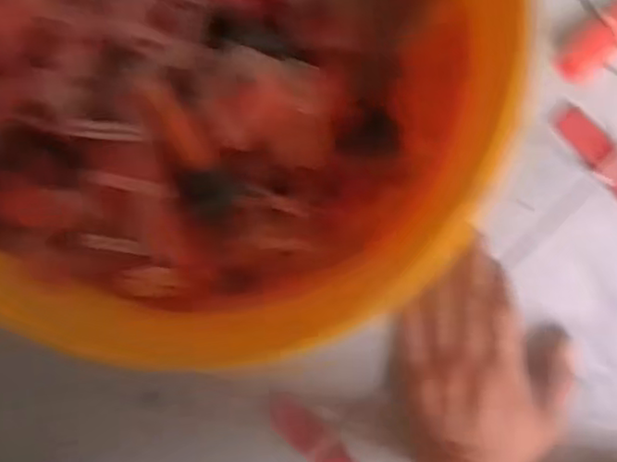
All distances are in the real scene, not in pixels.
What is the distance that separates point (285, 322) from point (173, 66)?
4.86 inches

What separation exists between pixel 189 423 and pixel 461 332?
0.21 metres

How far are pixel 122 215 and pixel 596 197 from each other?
326 mm

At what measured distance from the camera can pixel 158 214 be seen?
0.28 m

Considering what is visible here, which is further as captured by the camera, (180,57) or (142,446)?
(142,446)

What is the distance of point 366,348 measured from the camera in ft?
1.50

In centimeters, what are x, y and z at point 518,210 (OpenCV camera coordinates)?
(14.7, -1.4, 44.8)

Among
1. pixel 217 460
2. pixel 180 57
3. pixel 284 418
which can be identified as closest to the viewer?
pixel 180 57

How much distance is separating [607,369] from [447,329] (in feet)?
0.46

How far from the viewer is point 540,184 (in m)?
0.45

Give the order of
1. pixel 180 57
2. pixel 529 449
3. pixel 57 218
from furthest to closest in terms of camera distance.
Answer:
pixel 529 449, pixel 180 57, pixel 57 218

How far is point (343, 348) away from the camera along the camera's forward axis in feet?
1.49

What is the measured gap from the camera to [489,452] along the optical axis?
1.348 ft

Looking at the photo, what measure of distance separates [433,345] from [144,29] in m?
0.27

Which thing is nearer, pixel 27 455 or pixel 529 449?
pixel 529 449

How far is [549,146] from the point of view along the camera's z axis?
1.439 ft

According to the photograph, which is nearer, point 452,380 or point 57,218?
point 57,218

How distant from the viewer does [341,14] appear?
0.991 feet

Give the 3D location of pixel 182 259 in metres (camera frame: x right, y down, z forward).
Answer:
(-0.053, 0.012, 0.285)

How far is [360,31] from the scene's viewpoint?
1.004 ft

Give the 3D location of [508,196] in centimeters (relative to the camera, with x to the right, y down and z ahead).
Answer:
(13.8, -2.4, 44.5)

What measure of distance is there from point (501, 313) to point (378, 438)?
0.431 ft

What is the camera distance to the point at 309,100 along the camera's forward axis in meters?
0.29
